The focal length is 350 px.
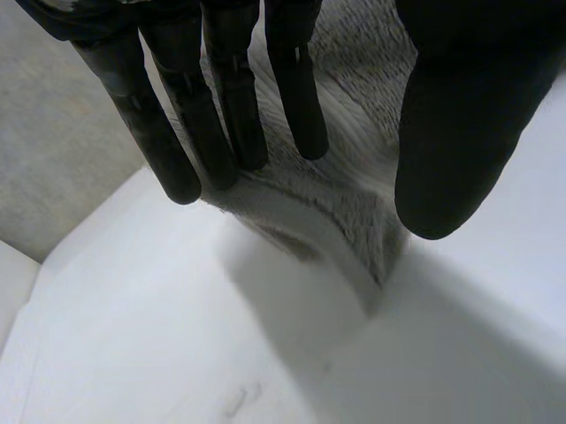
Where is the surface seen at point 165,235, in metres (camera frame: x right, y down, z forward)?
(-0.124, 0.021, 0.363)

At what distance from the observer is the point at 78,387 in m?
0.27

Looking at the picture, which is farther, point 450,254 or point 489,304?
point 450,254

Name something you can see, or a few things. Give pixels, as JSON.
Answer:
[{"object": "towel", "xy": [345, 203]}]

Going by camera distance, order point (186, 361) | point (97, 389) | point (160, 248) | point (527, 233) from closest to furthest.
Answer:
point (527, 233), point (186, 361), point (97, 389), point (160, 248)

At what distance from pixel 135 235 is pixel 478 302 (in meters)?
0.38

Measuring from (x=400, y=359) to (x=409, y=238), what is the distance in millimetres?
64

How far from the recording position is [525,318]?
0.432 feet

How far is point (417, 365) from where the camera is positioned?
0.14 m

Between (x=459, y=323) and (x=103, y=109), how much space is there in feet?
2.11

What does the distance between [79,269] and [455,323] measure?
0.46 metres

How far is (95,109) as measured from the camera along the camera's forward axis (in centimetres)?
59.6

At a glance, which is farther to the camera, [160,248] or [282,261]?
[160,248]

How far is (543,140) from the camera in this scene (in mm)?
179

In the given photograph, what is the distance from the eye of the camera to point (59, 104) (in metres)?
0.57

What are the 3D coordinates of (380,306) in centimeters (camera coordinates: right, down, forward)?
(4.7, 4.4, 16.9)

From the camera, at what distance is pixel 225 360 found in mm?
201

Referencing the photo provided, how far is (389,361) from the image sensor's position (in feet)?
0.49
